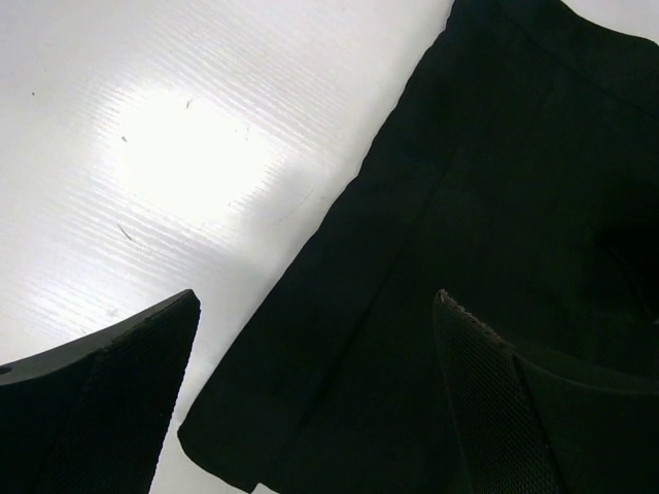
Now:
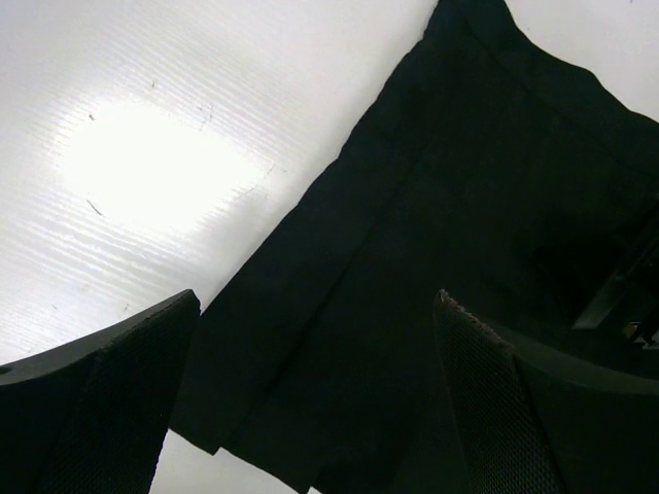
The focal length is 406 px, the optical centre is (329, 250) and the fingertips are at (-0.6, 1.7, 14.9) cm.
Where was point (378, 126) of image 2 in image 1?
[401, 134]
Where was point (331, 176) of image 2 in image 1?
[352, 195]
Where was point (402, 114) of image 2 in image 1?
[425, 121]
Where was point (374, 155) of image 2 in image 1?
[397, 170]
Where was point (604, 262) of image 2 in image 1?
out of view
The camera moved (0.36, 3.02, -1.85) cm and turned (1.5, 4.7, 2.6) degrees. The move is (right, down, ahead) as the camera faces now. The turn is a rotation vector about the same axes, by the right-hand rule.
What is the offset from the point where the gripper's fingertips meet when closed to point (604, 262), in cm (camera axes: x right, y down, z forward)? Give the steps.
In image 1: out of view, so can't triangulate
Estimated depth: about 25.7 cm
Right of the camera: about 17.7 cm
Down from the camera: about 0.8 cm
Offset = (right, down, depth) - fingertips = (17.7, 0.8, 25.7) - (-0.6, 1.7, 14.9) = (18.3, -0.9, 10.8) cm
Would closing now pinch that exact spot? no
